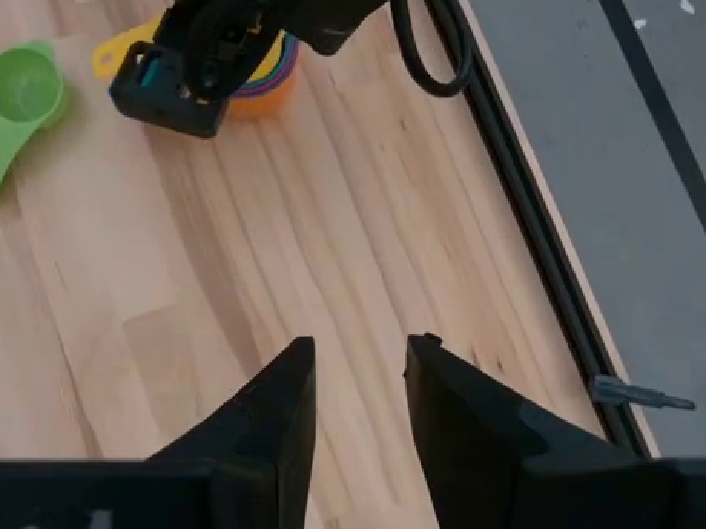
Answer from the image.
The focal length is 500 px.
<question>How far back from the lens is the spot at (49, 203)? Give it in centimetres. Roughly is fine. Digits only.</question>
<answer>38</answer>
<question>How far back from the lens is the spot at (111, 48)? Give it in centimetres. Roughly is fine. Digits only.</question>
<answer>34</answer>
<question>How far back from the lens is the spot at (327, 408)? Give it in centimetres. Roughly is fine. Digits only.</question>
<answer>40</answer>
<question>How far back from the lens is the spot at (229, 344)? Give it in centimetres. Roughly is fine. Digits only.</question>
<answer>39</answer>
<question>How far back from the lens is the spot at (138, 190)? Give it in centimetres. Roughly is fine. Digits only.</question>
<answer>39</answer>
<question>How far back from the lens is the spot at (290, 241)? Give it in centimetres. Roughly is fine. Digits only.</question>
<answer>41</answer>
